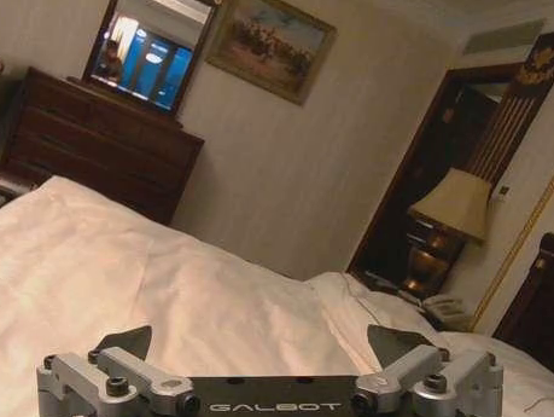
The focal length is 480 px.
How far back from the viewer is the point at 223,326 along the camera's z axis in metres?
1.08

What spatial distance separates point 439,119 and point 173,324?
10.379 feet

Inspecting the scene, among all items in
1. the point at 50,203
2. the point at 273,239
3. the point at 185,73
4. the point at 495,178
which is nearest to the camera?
the point at 50,203

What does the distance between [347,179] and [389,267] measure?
752 mm

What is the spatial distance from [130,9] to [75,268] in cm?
266.1

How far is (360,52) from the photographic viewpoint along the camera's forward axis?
11.778ft

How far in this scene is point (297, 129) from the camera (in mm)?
3629

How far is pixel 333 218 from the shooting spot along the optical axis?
3843 millimetres

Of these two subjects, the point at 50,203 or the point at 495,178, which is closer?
the point at 50,203

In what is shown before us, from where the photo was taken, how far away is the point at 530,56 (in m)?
2.88

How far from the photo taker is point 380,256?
3677mm

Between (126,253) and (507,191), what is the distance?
7.096 ft

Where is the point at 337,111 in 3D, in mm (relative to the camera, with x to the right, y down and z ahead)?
(446, -722, 3658)

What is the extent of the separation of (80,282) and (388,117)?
3166 millimetres

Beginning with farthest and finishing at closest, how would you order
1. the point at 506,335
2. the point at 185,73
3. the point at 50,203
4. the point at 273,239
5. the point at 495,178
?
the point at 273,239
the point at 185,73
the point at 495,178
the point at 506,335
the point at 50,203

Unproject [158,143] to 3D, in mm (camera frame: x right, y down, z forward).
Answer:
(-746, -409, 2965)

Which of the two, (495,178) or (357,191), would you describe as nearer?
(495,178)

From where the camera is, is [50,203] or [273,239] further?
[273,239]

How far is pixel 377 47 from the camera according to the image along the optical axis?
11.832 ft

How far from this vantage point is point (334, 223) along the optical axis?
3.85 meters

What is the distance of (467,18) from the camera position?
3.63 m

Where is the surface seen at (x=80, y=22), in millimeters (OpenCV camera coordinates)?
(-1322, -1250, 3129)

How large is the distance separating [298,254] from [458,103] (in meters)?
1.61
